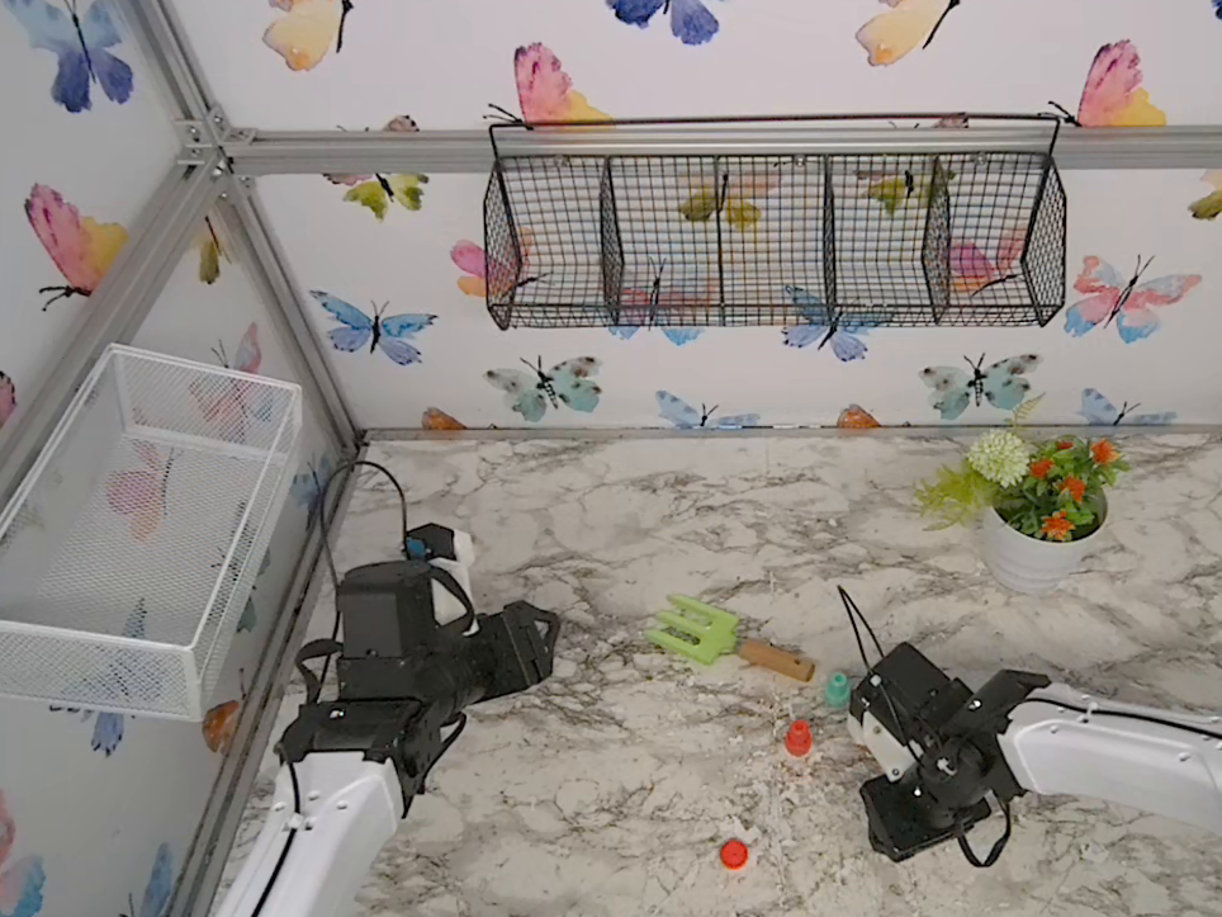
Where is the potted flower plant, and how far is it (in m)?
(1037, 502), 0.993 m
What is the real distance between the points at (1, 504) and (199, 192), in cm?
43.4
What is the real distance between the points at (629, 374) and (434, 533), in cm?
49.8
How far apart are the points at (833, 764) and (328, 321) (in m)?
0.777
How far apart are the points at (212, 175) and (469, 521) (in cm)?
44.3
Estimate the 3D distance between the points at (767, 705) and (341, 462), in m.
0.680
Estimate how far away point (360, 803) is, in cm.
54.0
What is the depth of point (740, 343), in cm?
118.3
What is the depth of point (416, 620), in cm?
65.7
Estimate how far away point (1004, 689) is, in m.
0.681
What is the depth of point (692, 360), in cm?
119.3
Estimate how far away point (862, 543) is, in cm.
112.4
